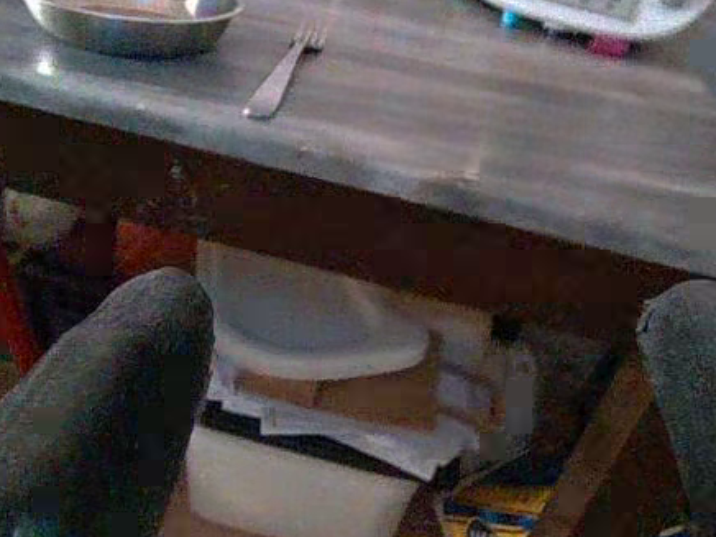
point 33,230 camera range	87.8 centimetres
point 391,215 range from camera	37.0 centimetres
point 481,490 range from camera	90.3 centimetres
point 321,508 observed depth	84.4 centimetres
